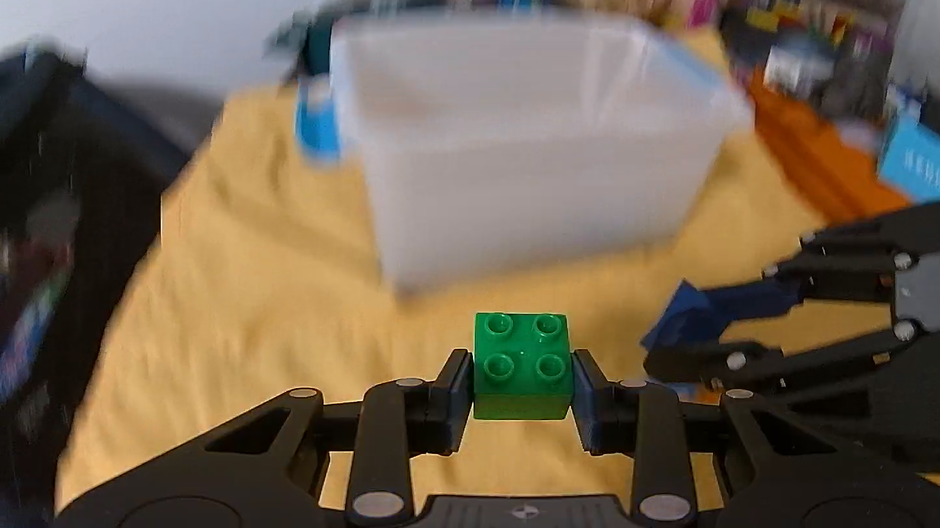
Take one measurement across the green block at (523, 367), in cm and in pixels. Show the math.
True span ≈ 3.1 cm
Endpoints: (523, 313), (523, 420)
Span in pixels = 420 - 313 = 107 px
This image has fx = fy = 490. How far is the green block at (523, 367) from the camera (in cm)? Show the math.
Depth = focal length · true span / span in pixels = 490 · 3.1 / 107 = 14.2 cm
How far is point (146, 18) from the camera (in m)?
0.58
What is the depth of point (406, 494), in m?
0.06
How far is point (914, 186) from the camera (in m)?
0.32
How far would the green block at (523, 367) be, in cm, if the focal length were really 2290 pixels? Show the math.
Depth = focal length · true span / span in pixels = 2290 · 3.1 / 107 = 66.3 cm
